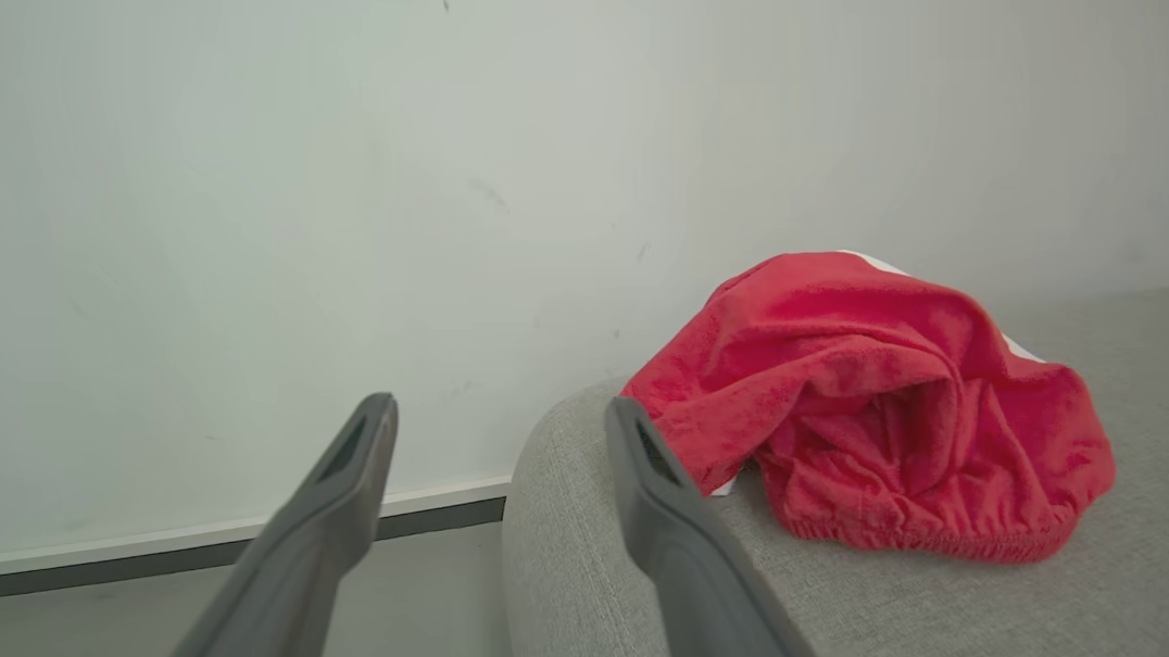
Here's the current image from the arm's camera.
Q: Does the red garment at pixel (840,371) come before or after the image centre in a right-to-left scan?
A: Before
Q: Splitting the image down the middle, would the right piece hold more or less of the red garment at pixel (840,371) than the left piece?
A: More
